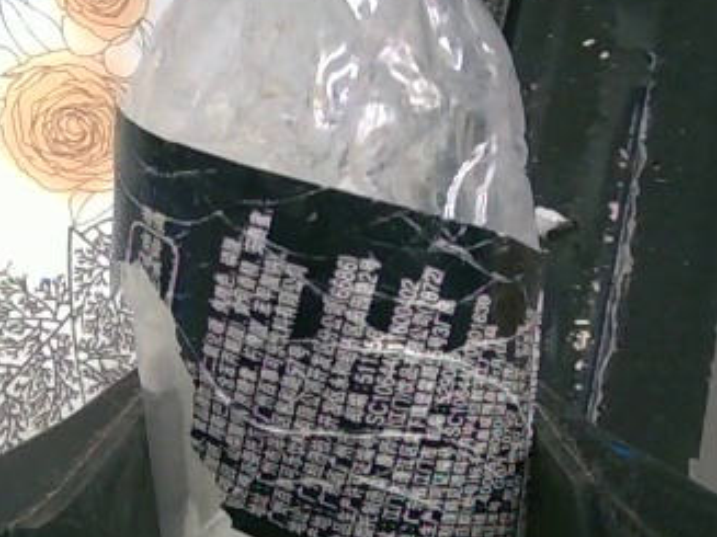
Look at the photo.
> Please report the distance between the lens and the spot at pixel (393, 101).
A) 220 millimetres
B) 90 millimetres
C) 58 millimetres
D) 141 millimetres
B
> Which is closer to the camera if you compare the spot at pixel (55, 305) and the spot at pixel (446, 384)?
A) the spot at pixel (446, 384)
B) the spot at pixel (55, 305)
A
> Give me the range from the camera to the spot at pixel (233, 73).
A) 91 millimetres
B) 160 millimetres
A
> How far away does the spot at pixel (654, 277) sit from the point where this was shot?
A) 75 millimetres
B) 682 millimetres
C) 326 millimetres
D) 156 millimetres
C
> Camera distance of the spot at pixel (689, 86)?
A) 2276 millimetres
B) 653 millimetres
C) 350 millimetres
D) 1219 millimetres
C
